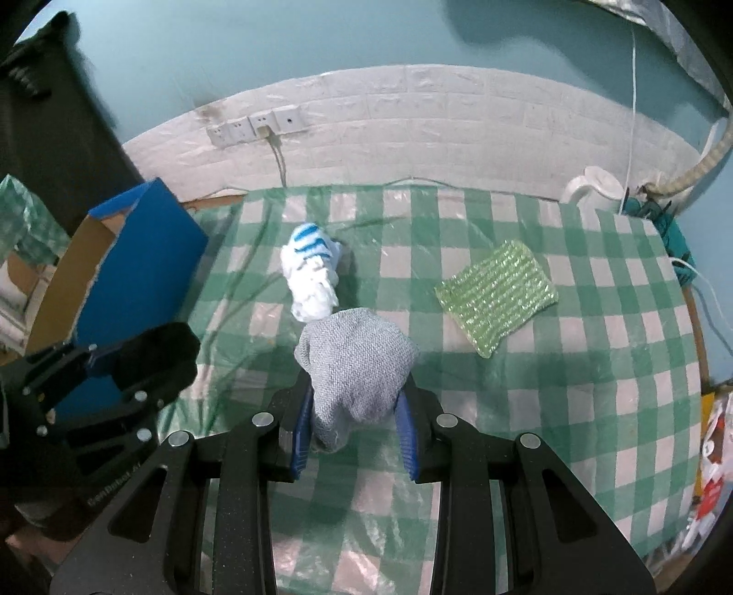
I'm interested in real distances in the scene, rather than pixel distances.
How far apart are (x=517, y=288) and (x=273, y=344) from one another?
0.226 metres

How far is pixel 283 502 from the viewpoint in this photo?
6.74 inches

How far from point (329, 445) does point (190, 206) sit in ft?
4.076

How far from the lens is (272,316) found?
258mm

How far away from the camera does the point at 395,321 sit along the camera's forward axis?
0.806 feet

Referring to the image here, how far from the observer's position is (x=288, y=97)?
59.7 centimetres

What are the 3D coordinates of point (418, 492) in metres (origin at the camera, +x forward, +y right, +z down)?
(0.168, 0.046, 0.143)

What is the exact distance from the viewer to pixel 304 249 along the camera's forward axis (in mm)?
235

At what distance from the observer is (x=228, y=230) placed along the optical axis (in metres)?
0.308

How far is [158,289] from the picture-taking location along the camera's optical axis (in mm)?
246

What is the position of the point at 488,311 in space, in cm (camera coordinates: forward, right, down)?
(22.1, 11.3, 1.3)

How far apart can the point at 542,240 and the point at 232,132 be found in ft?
2.813

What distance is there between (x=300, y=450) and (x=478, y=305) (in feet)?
0.656

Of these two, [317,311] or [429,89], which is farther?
[429,89]

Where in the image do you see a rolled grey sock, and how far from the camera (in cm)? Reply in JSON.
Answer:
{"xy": [355, 366], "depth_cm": 9.2}

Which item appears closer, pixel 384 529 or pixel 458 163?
pixel 384 529

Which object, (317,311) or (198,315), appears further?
(198,315)

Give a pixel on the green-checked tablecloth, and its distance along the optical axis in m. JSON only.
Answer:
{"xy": [573, 412], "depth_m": 0.172}

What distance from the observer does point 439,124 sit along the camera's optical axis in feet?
1.965
